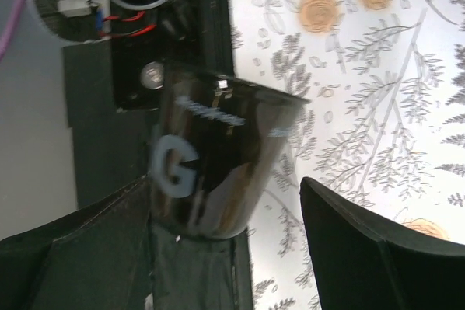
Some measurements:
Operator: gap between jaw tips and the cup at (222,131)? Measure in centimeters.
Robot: ~2.9 cm
